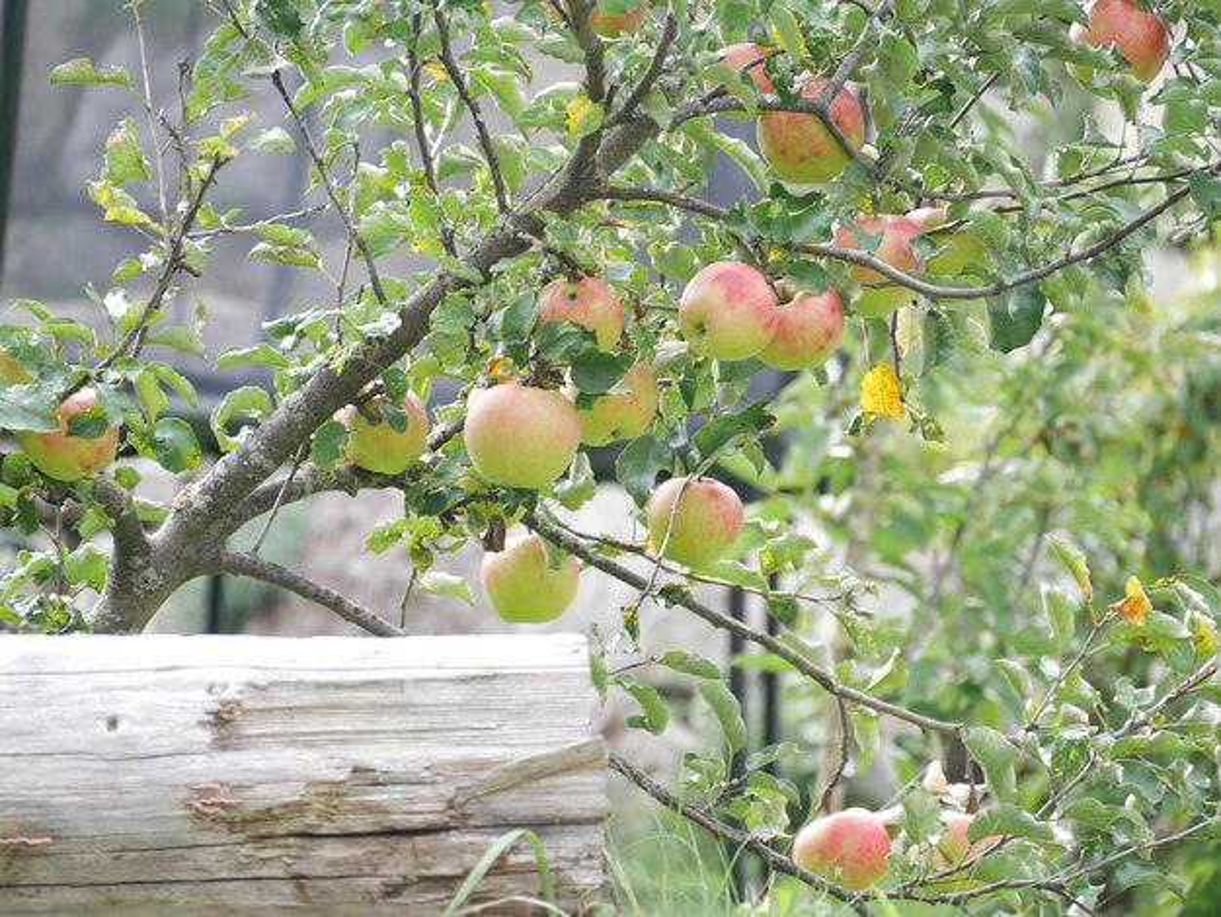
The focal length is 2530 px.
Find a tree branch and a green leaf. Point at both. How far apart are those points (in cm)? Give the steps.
Tree branch: at (738, 631), depth ≈ 186.0 cm
Green leaf: at (86, 73), depth ≈ 167.8 cm
Offset in the image plane ≈ 58.3 cm
Depth offset = 186.0 − 167.8 = 18.2 cm
Straight-line distance = √(offset in the image plane² + depth offset²) = √(58.3² + 18.2²) = 61.1 cm
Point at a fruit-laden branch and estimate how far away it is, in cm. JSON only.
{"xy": [900, 276], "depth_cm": 157.2}
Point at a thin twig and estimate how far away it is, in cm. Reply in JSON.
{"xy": [332, 190], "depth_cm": 172.9}
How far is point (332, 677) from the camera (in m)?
1.464
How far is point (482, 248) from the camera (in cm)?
166.0
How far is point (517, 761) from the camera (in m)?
1.447
